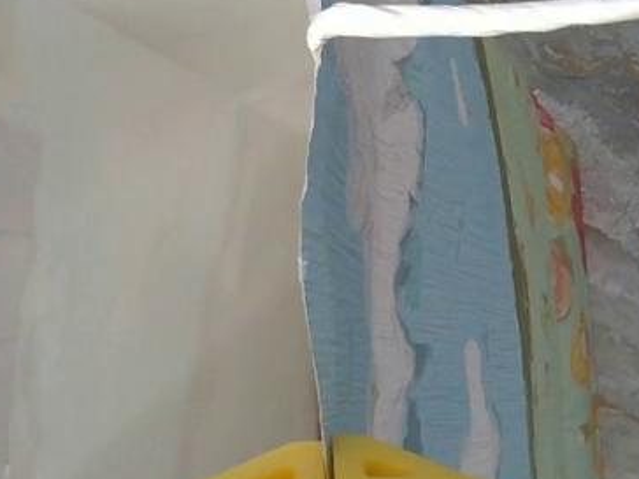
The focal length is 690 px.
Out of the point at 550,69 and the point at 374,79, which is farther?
the point at 550,69

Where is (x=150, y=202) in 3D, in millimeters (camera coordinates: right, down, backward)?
(-64, -14, -259)

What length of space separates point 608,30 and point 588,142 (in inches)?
2.31

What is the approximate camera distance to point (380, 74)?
11.7 cm

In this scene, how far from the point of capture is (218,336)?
282 mm

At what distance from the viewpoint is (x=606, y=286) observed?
1.039ft

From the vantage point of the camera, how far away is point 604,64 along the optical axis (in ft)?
1.10

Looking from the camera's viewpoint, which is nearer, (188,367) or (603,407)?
(188,367)

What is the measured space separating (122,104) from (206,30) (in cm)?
4.2

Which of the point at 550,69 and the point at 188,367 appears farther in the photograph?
the point at 550,69

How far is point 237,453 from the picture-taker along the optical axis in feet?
0.92

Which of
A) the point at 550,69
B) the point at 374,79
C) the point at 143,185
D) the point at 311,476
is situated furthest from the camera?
the point at 550,69

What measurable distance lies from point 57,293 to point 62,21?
0.09 m

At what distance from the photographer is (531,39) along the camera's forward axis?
0.36 meters

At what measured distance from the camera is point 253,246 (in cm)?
29.4

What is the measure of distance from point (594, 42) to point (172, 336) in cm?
25.0

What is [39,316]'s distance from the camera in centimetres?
23.6

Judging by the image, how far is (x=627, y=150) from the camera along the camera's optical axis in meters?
0.32

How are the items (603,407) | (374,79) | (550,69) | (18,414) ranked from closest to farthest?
(374,79), (18,414), (603,407), (550,69)

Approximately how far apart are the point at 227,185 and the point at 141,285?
54mm

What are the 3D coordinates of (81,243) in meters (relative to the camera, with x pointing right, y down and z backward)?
(-0.084, 0.001, -0.242)

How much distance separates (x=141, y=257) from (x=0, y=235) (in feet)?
0.17

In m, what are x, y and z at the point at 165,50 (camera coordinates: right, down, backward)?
(-0.053, -0.066, -0.235)
